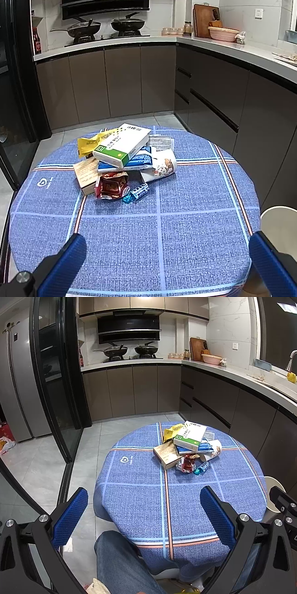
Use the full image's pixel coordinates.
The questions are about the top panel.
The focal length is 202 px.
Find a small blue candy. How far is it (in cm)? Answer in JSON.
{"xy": [137, 193], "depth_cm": 38.9}
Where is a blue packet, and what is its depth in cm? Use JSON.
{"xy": [140, 160], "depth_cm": 39.1}
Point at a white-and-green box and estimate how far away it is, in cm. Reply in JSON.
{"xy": [121, 147], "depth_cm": 38.9}
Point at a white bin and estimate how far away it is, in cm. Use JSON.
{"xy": [289, 237], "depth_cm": 54.0}
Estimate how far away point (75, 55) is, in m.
1.308
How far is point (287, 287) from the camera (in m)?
0.063
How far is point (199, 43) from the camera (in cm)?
111.8
